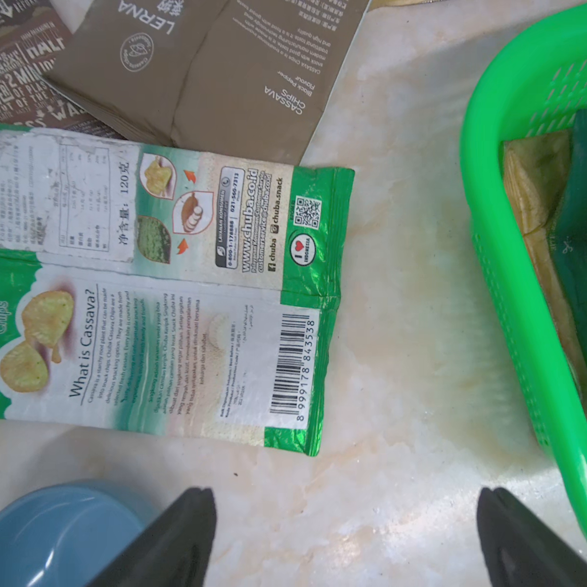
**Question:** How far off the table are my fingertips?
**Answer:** 131 mm

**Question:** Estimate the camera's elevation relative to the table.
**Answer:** 231 mm

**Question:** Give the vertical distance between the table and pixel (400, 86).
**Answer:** 0 mm

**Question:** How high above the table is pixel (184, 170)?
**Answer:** 28 mm

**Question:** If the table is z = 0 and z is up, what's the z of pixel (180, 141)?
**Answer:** 22 mm

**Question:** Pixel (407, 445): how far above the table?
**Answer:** 0 mm

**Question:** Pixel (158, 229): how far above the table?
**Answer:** 23 mm

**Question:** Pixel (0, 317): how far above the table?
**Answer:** 19 mm

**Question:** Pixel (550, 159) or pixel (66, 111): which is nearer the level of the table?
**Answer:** Pixel (66, 111)

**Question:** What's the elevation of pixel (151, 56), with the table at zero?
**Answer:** 30 mm

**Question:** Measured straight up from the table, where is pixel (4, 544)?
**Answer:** 26 mm

